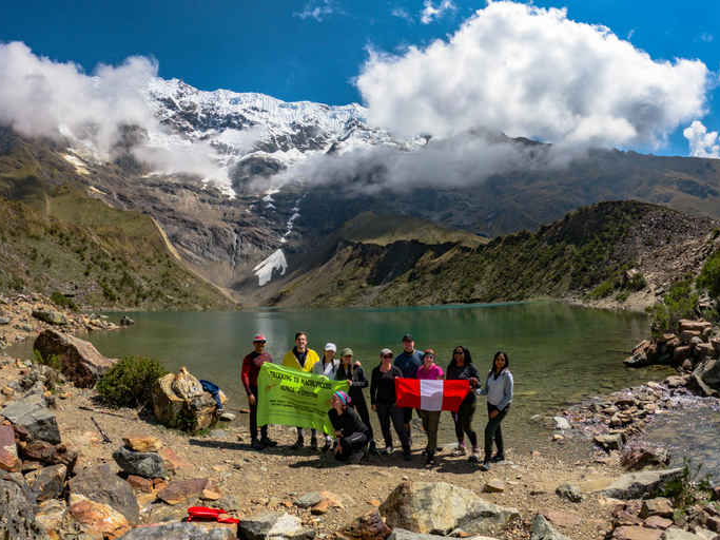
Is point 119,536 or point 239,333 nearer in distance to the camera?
point 119,536

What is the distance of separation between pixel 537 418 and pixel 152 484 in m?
12.4

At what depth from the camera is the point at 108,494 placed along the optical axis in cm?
645

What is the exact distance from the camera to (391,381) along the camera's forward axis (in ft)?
35.4

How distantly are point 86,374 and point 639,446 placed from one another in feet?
60.9

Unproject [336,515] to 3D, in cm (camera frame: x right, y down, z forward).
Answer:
(-39, 413, 713)

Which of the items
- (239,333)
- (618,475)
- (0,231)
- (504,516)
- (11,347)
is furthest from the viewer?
(0,231)

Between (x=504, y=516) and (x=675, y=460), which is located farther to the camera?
(x=675, y=460)

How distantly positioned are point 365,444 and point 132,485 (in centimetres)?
514

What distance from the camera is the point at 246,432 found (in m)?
13.4

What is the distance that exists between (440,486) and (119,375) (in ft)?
40.0

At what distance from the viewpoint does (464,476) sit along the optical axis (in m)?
9.59

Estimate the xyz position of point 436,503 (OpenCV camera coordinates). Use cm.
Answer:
(119, 362, 655)

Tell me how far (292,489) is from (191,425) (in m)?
5.52

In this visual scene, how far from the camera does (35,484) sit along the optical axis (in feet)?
19.8

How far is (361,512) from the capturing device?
7.28m

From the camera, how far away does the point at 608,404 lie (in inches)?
609

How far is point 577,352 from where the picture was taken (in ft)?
93.0

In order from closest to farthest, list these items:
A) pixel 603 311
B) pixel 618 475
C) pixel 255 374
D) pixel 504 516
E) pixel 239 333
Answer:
pixel 504 516 → pixel 618 475 → pixel 255 374 → pixel 239 333 → pixel 603 311

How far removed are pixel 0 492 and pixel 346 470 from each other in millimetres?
6753

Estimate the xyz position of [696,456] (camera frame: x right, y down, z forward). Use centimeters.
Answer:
(841, 466, 1056)

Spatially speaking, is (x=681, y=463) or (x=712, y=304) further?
(x=712, y=304)

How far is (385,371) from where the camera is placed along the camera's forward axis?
10.8 meters
